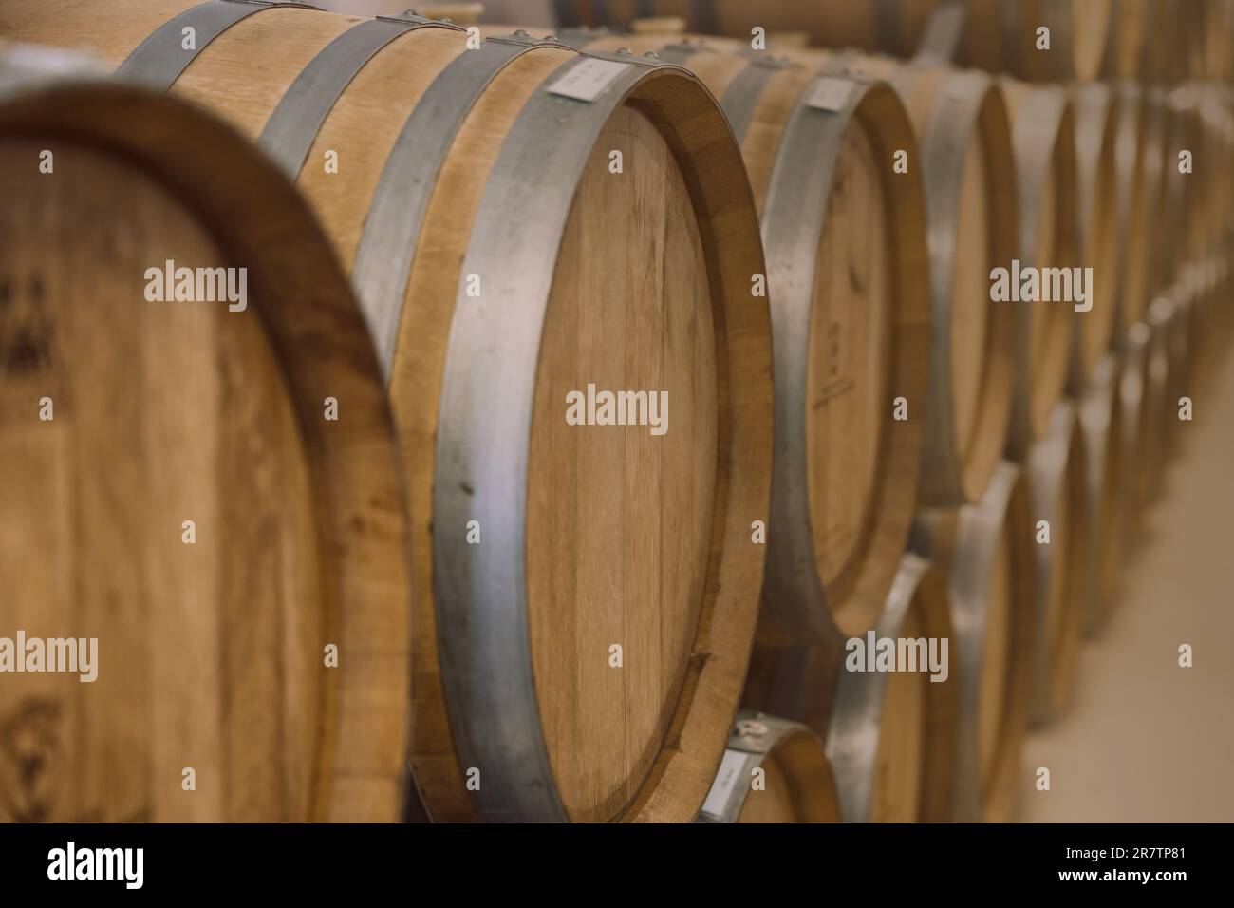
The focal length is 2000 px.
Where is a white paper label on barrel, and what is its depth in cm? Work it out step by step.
Pixel: (588, 79)
Edges: (551, 91), (630, 63)
Size in pixels = sqrt((630 - 551)^2 + (91 - 63)^2) = 84 px
Actual size ≈ 6.5 cm
Distance from the camera = focal length * actual size / size in pixels = 2000 * 6.5 / 84 = 154.8 cm
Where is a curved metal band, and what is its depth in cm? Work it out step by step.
Pixel: (501, 444)
Edges: (476, 808), (569, 61)
Size in pixels = sqrt((569 - 476)^2 + (808 - 61)^2) = 753 px
Actual size ≈ 53.8 cm
Distance from the camera = focal length * actual size / size in pixels = 2000 * 53.8 / 753 = 142.9 cm
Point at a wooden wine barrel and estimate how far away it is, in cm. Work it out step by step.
Pixel: (832, 327)
Edges: (802, 65), (862, 628)
Size in pixels = sqrt((862 - 802)^2 + (628 - 65)^2) = 566 px
Actual size ≈ 61.9 cm
Distance from the camera = focal length * actual size / size in pixels = 2000 * 61.9 / 566 = 218.7 cm
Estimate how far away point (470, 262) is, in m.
1.436
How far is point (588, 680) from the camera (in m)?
1.600
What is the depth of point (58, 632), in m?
1.154
